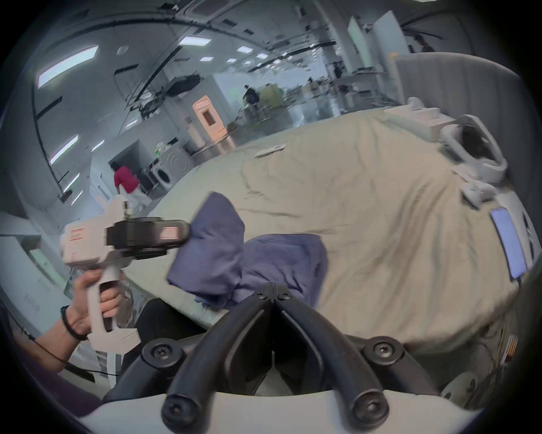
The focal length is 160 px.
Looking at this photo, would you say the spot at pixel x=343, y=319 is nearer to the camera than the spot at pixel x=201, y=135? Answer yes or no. Yes.
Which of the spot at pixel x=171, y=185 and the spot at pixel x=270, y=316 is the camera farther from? The spot at pixel x=171, y=185.
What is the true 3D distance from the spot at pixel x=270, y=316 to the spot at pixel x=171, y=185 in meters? 3.31 meters.
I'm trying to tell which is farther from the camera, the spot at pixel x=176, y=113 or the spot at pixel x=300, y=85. The spot at pixel x=176, y=113.
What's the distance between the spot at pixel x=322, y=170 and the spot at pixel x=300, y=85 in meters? 6.75 meters.
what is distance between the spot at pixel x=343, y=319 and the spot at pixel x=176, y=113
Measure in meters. 8.78 meters.
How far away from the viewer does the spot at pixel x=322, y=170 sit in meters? 0.46 meters.
